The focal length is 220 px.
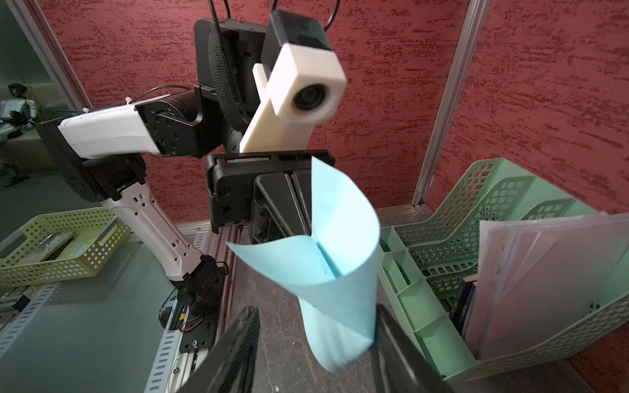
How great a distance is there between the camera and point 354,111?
0.678 meters

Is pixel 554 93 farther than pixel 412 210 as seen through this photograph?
No

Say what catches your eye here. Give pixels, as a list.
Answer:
- green file organiser (472, 257)

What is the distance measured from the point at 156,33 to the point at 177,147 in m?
0.453

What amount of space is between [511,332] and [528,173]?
32.3 centimetres

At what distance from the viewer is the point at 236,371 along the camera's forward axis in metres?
0.077

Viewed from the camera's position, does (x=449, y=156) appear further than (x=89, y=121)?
Yes

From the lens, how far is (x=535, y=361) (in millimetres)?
449

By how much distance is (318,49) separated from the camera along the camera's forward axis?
105mm

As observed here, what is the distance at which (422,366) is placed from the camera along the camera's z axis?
2.62 inches

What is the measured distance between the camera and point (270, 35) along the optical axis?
109 mm

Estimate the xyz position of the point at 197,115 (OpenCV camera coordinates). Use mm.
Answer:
(-115, -74, 215)

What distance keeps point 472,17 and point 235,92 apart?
27.74 inches

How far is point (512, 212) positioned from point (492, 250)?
0.284m

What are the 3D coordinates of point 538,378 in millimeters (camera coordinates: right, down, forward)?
(442, 334, 451)

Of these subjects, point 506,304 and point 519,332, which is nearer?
point 506,304

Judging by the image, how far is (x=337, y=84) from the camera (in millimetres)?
108

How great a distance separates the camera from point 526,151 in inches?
20.43
